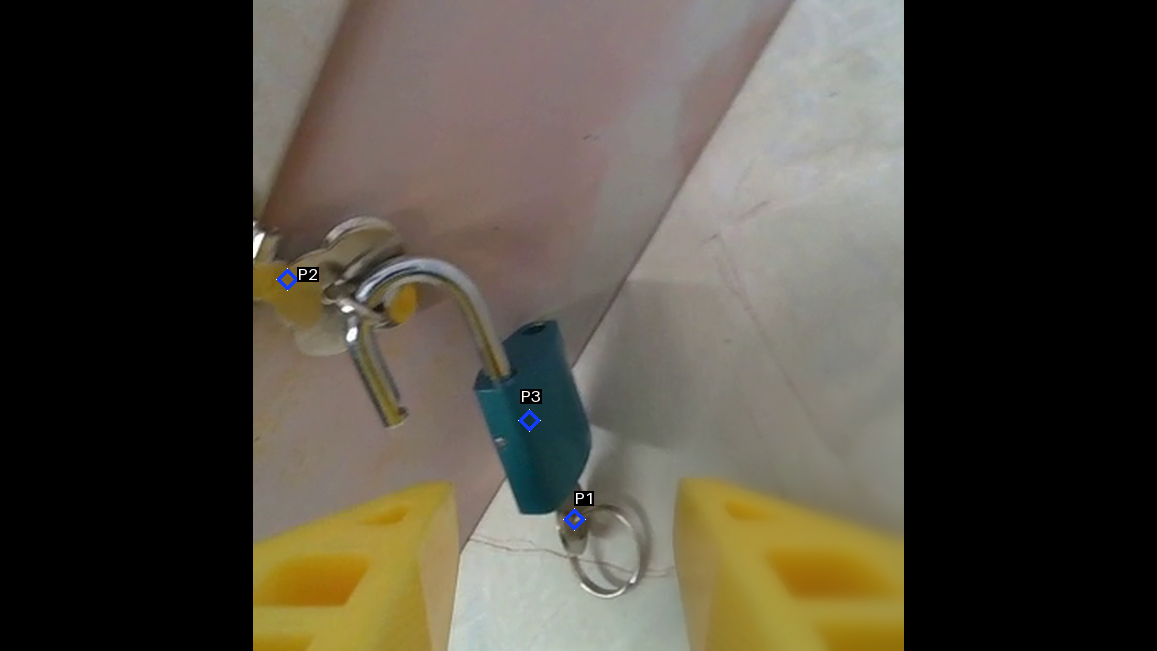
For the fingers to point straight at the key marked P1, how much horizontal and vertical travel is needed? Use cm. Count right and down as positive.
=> 0.2, 2.3
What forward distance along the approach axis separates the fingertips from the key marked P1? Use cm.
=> 2.0
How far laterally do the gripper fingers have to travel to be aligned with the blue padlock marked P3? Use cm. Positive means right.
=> -0.6
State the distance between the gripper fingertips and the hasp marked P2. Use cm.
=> 5.2
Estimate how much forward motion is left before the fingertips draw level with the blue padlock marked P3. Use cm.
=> 1.6
